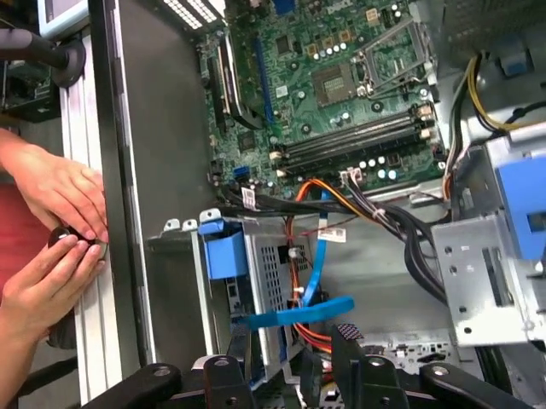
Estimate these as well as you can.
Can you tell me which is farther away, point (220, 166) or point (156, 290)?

point (220, 166)

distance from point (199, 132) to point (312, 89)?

about 5.4in

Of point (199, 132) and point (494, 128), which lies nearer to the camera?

point (494, 128)

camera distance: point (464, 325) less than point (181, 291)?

yep

